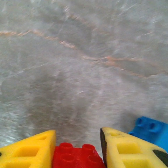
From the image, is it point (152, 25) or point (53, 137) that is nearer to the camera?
point (53, 137)

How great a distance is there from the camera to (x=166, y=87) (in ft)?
0.493

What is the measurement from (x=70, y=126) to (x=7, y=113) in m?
0.054

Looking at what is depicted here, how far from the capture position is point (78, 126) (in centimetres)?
12.5

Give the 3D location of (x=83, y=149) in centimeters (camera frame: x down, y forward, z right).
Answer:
(4.3, 9.0, 0.0)

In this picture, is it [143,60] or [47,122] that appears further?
[143,60]

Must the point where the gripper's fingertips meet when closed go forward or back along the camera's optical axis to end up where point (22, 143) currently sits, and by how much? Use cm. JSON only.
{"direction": "back", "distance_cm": 2.4}

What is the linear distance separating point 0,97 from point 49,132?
0.189 feet

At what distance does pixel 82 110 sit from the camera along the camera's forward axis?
12.6 cm

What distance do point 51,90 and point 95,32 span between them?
0.225ft

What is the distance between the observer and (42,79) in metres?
0.118

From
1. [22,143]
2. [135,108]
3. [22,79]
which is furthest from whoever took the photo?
[135,108]

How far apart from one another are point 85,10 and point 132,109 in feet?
0.347

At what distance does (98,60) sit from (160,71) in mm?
70

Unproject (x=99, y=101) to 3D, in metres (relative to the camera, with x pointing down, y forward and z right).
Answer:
(0.017, 0.131, 0.015)

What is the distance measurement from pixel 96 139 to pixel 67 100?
4.6cm

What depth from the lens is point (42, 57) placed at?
0.389ft

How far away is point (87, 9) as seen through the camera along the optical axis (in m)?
0.130

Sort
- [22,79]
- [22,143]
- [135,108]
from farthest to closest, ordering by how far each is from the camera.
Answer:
[135,108] > [22,79] > [22,143]

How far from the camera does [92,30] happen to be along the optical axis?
13.1 cm

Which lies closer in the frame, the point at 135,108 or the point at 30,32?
the point at 30,32

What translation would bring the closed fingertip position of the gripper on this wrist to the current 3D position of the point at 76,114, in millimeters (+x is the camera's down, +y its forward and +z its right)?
(-7, 31, -5)

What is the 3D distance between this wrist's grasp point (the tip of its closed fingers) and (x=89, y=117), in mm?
36

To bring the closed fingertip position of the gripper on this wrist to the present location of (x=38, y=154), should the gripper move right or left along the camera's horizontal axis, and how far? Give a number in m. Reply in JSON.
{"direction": "left", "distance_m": 0.018}

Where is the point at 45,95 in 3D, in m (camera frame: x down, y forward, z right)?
(0.010, 0.119, -0.034)

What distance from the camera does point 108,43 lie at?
134 millimetres

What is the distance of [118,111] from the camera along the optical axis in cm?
13.6
